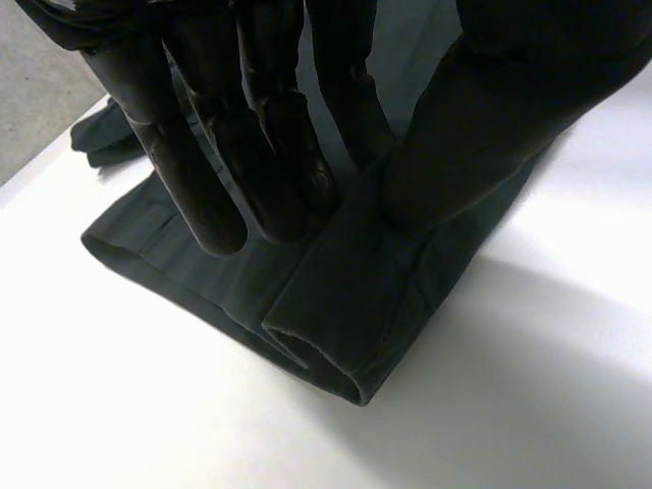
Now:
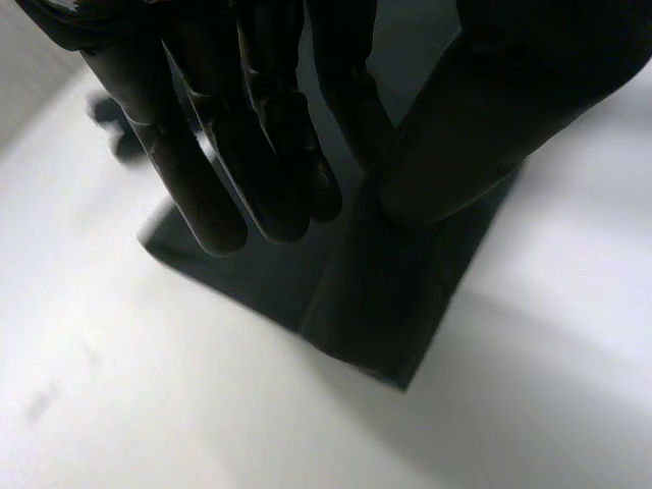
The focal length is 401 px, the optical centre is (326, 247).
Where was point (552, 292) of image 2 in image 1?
[627, 336]
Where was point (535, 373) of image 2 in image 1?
[607, 457]
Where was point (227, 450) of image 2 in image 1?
out of view
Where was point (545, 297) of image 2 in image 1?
[616, 343]
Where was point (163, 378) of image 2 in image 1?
[113, 420]
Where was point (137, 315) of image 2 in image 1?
[103, 341]
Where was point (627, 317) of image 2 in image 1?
out of view
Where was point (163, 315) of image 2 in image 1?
[130, 342]
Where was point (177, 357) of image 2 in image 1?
[134, 394]
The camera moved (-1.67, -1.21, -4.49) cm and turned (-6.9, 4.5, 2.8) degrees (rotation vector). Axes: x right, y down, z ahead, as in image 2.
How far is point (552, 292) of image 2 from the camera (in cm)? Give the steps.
Match in image 1: (627, 336)
Lens distortion: small
Without the rotation = (627, 336) rotated by (6.9, -4.5, -2.8) degrees = (579, 270)
Parallax in x = 579 - 552 = 27 px
Pixels from centre = 579 - 326 = 253 px
Depth = (focal length * move right - pixels from centre * move ahead) / parallax = (401 * (-1.67) - 253 * (-4.49)) / 27 = (-669.67 - (-1135.97)) / 27 = 466.3 / 27 = 17.3 cm
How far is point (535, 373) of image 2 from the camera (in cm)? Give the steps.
Match in image 1: (607, 457)
Lens distortion: small
Without the rotation = (607, 457) rotated by (6.9, -4.5, -2.8) degrees = (558, 379)
Parallax in x = 558 - 535 = 23 px
Pixels from centre = 558 - 326 = 232 px
Depth = (focal length * move right - pixels from centre * move ahead) / parallax = (401 * (-1.67) - 232 * (-4.49)) / 23 = (-669.67 - (-1041.68)) / 23 = 372.01 / 23 = 16.2 cm
